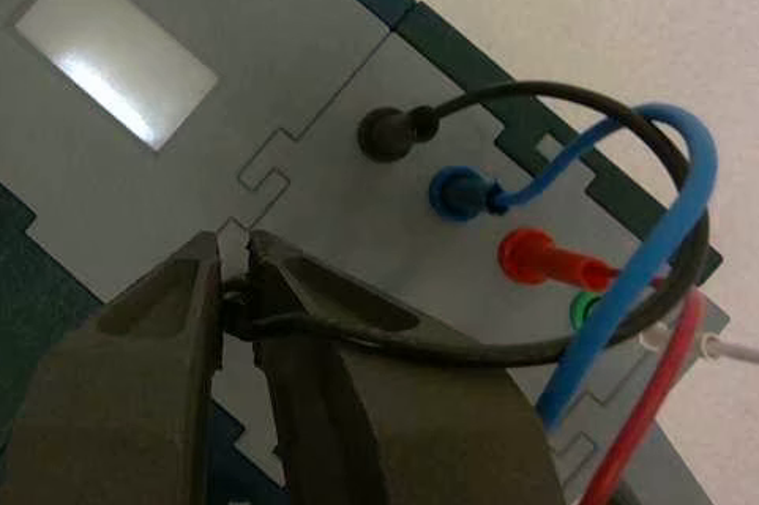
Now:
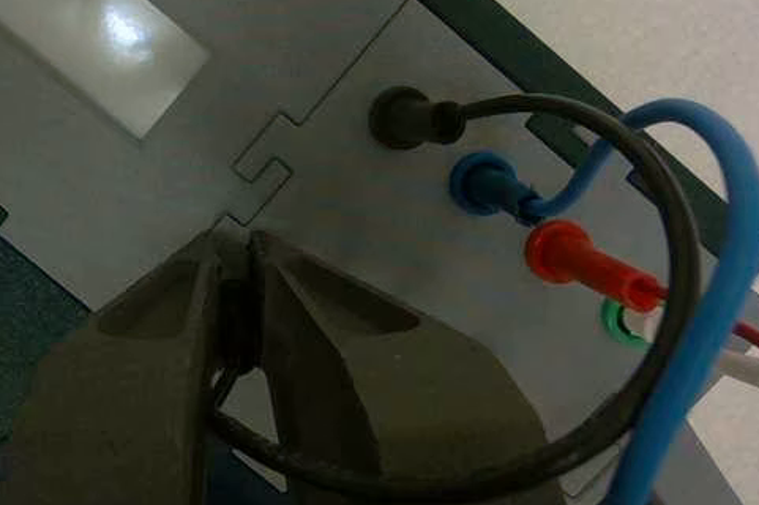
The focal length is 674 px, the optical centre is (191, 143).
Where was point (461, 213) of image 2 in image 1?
[440, 220]
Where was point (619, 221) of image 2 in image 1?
[579, 230]
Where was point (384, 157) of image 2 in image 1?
[371, 169]
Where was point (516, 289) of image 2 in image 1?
[491, 291]
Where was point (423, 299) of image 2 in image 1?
[408, 299]
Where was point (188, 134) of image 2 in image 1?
[199, 147]
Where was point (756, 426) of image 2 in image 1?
[739, 465]
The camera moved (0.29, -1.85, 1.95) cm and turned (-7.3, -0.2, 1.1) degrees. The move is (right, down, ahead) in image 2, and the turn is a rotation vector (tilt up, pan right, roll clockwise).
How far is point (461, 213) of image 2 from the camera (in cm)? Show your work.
In image 1: (440, 220)
Lens distortion: small
Corrected for the turn = (440, 220) rotated by (7.3, 0.2, -1.1) degrees = (442, 129)
Disparity in y = 129 − 213 = -84 px
Pixels from centre = 129 − 143 = -14 px
Depth = (focal length × move down − pixels from centre × move ahead) / disparity = (674 × (-1.85) − (-14) × 1.95) / (-84) = (-1246.9 − (-27.3)) / (-84) = -1219.6 / (-84) = 14.5 cm
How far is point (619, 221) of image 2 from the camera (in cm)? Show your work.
In image 1: (579, 230)
Lens distortion: small
Corrected for the turn = (579, 230) rotated by (7.3, 0.2, -1.1) degrees = (580, 136)
Disparity in y = 136 − 221 = -85 px
Pixels from centre = 136 − 143 = -7 px
Depth = (focal length × move down − pixels from centre × move ahead) / disparity = (674 × (-1.85) − (-7) × 1.95) / (-85) = (-1246.9 − (-13.65)) / (-85) = -1233.25 / (-85) = 14.5 cm
